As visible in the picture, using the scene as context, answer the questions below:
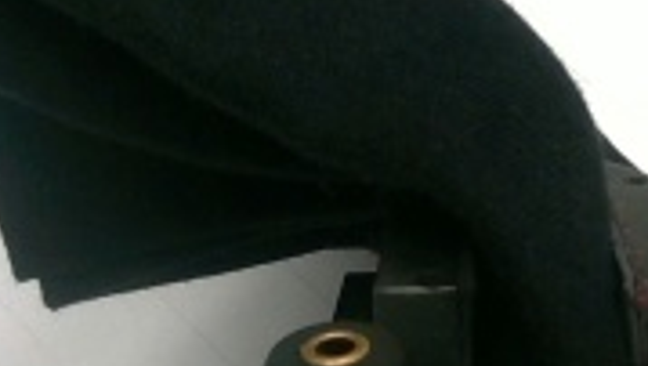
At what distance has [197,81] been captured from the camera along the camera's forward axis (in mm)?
87

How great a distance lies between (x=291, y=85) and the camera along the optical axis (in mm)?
87

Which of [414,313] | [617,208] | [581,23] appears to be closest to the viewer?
[414,313]

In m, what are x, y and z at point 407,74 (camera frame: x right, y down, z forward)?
(0.009, -0.012, 0.087)

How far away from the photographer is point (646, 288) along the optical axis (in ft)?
0.262

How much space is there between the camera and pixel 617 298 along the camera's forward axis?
3.20 inches

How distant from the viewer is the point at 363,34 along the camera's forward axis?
0.287 feet

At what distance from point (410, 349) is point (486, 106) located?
2.7 centimetres

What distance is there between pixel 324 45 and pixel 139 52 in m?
0.019

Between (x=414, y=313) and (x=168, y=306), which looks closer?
(x=414, y=313)

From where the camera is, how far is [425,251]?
0.089m

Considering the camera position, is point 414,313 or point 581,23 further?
point 581,23

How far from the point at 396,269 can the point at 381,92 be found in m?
0.019

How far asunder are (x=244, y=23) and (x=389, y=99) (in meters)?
0.017

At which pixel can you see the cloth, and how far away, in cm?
(309, 9), 8.8 cm

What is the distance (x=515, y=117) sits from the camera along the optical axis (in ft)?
0.278

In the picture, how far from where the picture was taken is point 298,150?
3.42 inches

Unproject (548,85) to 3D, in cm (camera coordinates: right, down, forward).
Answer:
(2.5, -1.1, 8.6)
